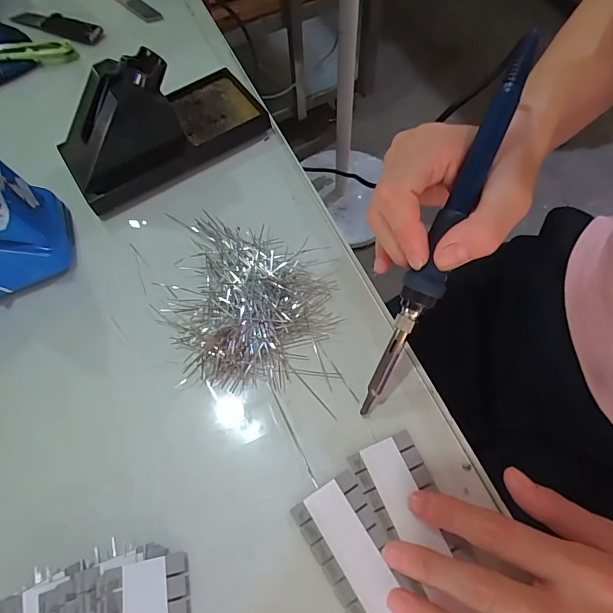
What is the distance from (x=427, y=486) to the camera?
228 millimetres

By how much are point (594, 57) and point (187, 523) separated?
1.282 ft

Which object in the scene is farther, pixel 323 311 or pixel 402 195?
pixel 323 311

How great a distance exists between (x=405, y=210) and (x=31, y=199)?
255mm

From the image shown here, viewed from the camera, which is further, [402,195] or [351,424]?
[351,424]

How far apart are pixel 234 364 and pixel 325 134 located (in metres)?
1.378

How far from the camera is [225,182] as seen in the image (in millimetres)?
334

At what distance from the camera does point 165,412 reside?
0.258 meters

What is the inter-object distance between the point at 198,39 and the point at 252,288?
309 mm

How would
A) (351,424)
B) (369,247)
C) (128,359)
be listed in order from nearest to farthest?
1. (351,424)
2. (128,359)
3. (369,247)

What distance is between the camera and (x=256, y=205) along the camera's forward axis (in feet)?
1.052

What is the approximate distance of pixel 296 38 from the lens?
117.3cm

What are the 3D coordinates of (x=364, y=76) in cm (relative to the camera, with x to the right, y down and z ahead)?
(19.9, -79.4, 143.0)

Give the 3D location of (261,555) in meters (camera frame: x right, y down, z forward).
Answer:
(-0.024, 0.134, 0.222)

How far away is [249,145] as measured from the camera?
34.9 cm

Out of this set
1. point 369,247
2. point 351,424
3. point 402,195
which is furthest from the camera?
point 369,247

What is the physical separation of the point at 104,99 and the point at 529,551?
0.368 meters

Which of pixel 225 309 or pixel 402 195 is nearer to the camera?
pixel 402 195

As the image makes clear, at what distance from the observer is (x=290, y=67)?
4.224 ft

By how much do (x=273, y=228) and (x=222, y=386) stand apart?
0.122 m

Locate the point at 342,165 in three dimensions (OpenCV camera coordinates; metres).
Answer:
(0.111, -0.438, 1.288)

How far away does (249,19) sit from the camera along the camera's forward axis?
3.402 ft

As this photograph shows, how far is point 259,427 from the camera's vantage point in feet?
0.827
